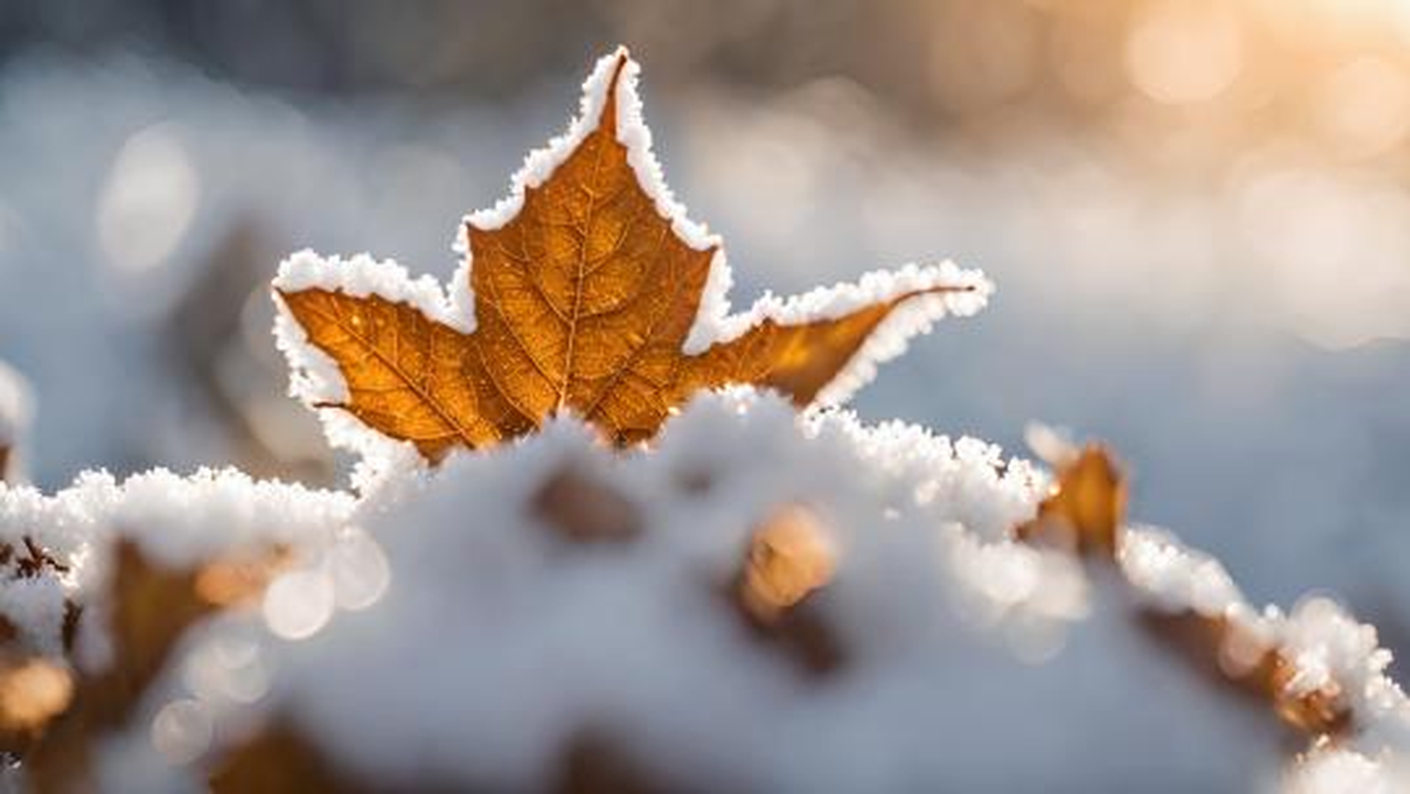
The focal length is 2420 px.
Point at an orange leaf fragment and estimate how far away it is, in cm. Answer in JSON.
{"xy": [578, 306], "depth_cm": 30.4}
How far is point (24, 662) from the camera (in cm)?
25.3
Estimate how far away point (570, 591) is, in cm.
22.4
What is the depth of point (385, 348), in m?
0.297
